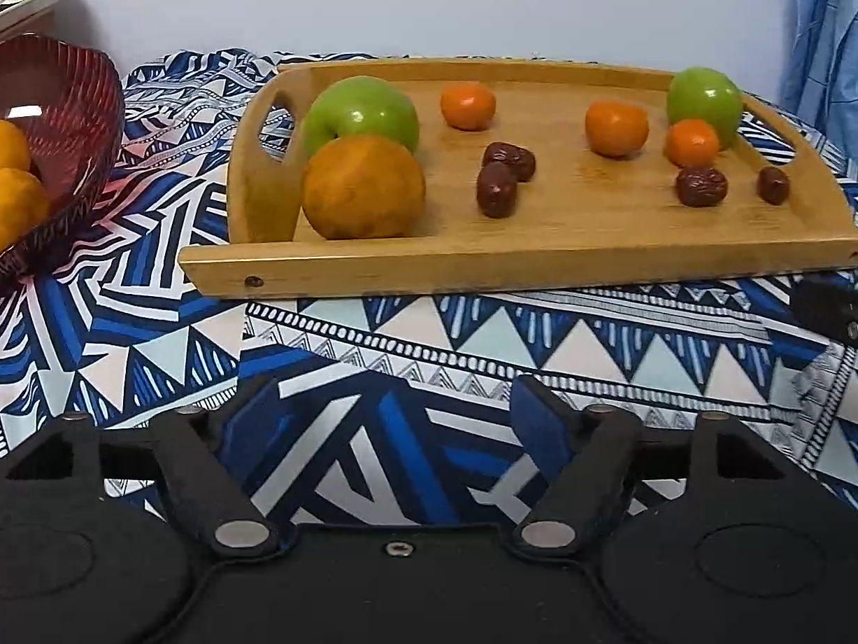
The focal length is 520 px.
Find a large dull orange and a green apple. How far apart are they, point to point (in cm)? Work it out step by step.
Large dull orange: pixel (363, 183), depth ~ 19.4 cm
Green apple: pixel (705, 94), depth ~ 29.1 cm
Offset in the image plane ~ 23.1 cm
Depth offset = 29.1 - 19.4 = 9.7 cm
Straight-line distance = sqrt(offset in the image plane**2 + depth offset**2) = sqrt(23.1**2 + 9.7**2) = 25.1 cm
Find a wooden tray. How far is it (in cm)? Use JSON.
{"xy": [601, 199], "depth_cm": 26.1}
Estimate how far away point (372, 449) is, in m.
0.166
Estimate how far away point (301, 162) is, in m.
0.287
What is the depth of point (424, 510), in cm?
14.9
